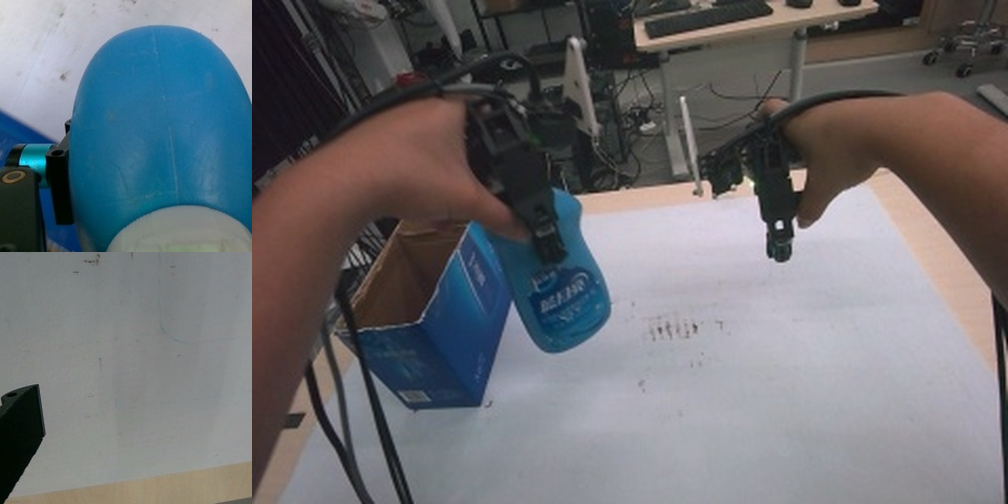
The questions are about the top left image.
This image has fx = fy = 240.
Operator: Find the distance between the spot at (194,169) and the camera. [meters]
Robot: 0.064
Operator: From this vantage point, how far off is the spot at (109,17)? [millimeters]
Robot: 296
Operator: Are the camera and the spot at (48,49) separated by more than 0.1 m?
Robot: Yes.
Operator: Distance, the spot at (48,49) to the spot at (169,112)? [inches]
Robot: 11.0
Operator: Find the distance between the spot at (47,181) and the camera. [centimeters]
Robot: 8.6
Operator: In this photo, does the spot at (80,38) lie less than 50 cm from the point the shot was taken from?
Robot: Yes.
